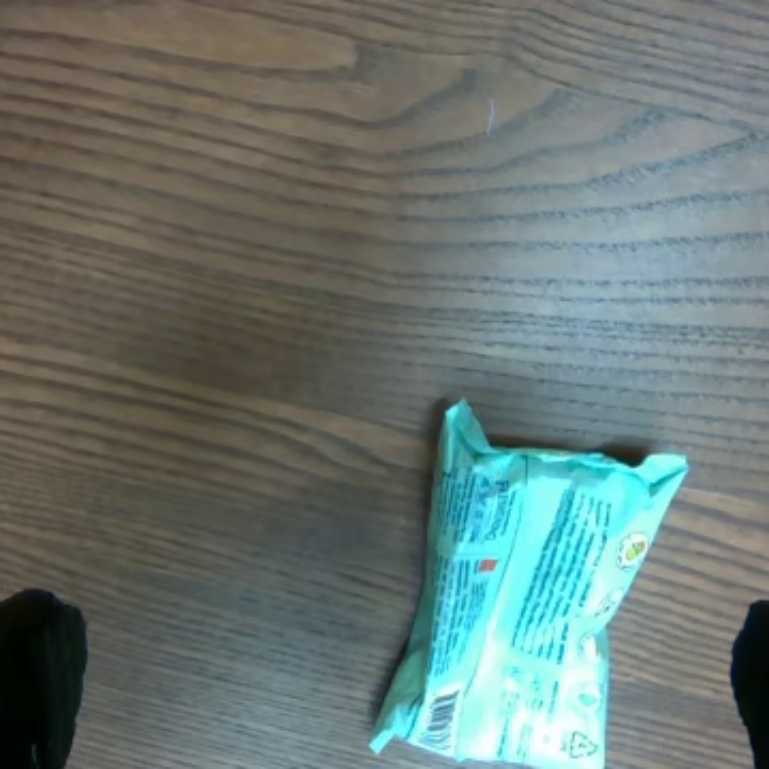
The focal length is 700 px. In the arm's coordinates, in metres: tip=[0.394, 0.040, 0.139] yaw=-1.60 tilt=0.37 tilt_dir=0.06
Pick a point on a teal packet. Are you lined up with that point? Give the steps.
Teal packet: pixel (547, 515)
Where the gripper would land: (411, 448)
Gap right in the picture ≈ 0.042 m
Gap up in the picture ≈ -0.015 m
Picture right, in the arm's axes = (cos(yaw), sin(yaw)) = (cos(-1.60), sin(-1.60)) = (-0.029, -1.000)
Picture up, in the arm's axes = (-sin(yaw), cos(yaw)) = (1.000, -0.029)
Move = gap right × picture right + gap up × picture up = 0.042 × (-0.029, -1.000) + (-0.015) × (1.000, -0.029) = (-0.016, -0.042) m
New position = tip + move = (0.394, 0.040) + (-0.016, -0.042) = (0.378, -0.002) m
Length of the move = √((-0.016)² + (-0.042)²) = 0.045 m
Lined up (within 0.02 m)? 0.045 ≥ 0.02, so no
